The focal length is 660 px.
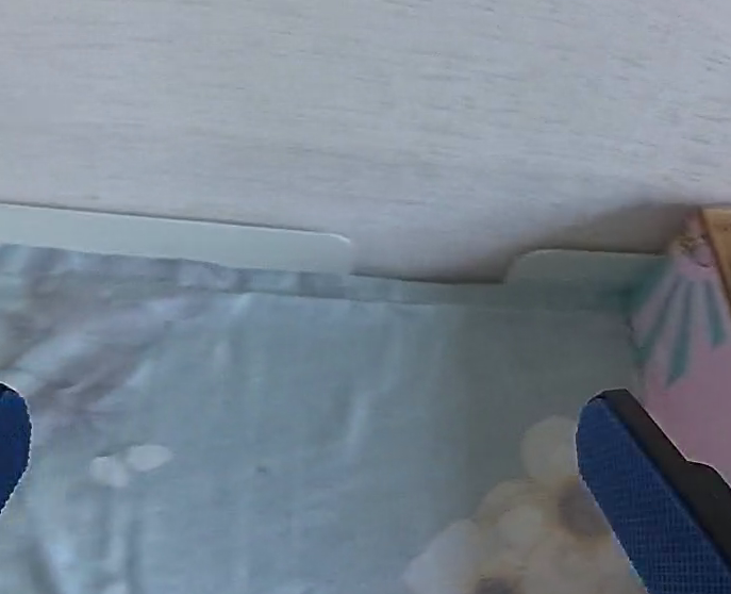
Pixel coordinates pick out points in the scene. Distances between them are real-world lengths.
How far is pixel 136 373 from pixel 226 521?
9.5cm

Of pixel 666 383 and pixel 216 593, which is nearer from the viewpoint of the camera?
pixel 216 593

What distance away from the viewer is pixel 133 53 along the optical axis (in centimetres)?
27.3

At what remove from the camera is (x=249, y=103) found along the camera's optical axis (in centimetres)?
30.7

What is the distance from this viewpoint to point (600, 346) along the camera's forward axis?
413 mm

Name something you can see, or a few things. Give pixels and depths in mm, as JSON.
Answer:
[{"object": "bare cloth", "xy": [199, 460], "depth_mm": 326}, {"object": "box", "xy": [720, 396], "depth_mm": 346}]

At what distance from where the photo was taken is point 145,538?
0.982 ft

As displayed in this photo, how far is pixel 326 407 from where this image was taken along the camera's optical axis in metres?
0.35

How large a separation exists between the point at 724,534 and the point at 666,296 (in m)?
0.37

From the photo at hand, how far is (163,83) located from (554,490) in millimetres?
301

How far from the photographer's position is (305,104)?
0.31 meters

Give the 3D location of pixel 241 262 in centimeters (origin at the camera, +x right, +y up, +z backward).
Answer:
(-7.6, 2.1, -39.6)

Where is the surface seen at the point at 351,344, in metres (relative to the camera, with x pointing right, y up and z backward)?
(-0.008, -0.027, -0.375)

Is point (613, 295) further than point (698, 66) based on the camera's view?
Yes

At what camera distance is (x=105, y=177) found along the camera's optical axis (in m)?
0.33

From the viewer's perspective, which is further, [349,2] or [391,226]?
[391,226]

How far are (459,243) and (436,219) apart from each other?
0.03 meters

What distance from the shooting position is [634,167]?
371 millimetres
